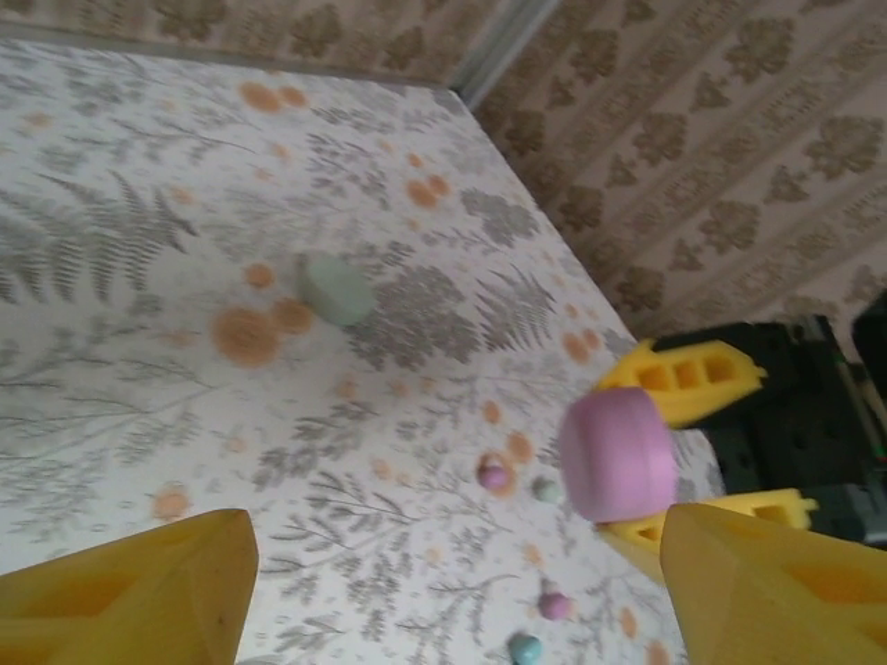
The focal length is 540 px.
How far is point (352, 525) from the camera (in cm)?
34.2
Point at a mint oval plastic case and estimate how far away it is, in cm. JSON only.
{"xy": [336, 290], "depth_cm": 40.4}
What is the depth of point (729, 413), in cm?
21.4
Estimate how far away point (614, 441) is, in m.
0.17
